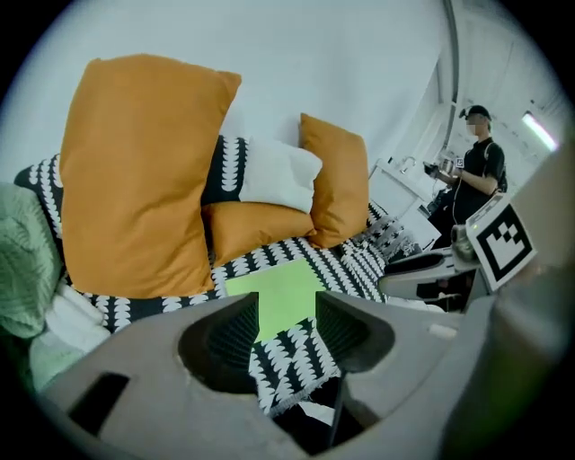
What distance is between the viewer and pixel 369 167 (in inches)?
37.15

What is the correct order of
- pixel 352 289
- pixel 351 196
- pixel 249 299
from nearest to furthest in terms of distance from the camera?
pixel 249 299, pixel 352 289, pixel 351 196

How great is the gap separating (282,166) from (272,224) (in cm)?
17.1

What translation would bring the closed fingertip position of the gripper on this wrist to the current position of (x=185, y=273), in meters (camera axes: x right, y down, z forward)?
(-0.222, 0.042, 0.128)

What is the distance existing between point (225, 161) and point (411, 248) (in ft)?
2.85

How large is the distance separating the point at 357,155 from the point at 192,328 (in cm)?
70.9

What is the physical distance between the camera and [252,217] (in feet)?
1.23

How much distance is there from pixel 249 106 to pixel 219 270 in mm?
497

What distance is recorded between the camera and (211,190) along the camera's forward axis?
358 mm

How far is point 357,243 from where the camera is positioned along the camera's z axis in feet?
2.12

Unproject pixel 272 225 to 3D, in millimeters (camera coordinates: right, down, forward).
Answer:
(-43, -10, 400)

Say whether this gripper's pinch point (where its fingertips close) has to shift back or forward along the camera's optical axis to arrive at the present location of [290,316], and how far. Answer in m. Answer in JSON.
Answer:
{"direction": "forward", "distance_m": 0.196}

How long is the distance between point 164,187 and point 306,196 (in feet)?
1.24

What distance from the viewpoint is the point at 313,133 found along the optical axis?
1.370ft

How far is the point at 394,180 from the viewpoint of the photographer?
0.88 meters

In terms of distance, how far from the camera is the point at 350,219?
0.55 metres

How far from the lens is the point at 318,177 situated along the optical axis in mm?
455

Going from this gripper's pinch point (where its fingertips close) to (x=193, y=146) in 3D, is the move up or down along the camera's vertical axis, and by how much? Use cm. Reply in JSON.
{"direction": "up", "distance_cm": 19.9}

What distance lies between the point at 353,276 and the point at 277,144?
0.53 meters

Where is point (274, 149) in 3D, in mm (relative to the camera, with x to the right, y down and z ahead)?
(-36, -224, 352)

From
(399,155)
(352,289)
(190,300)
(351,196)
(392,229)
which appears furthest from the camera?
(399,155)

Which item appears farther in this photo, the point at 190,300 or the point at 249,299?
the point at 190,300

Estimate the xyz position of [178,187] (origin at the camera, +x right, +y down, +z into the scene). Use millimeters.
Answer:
(-188, -71, 192)

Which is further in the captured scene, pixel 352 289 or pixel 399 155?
pixel 399 155

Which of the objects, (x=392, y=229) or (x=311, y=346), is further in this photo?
(x=392, y=229)

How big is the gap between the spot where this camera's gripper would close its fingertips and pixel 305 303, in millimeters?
279

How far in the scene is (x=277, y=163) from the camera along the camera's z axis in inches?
14.29
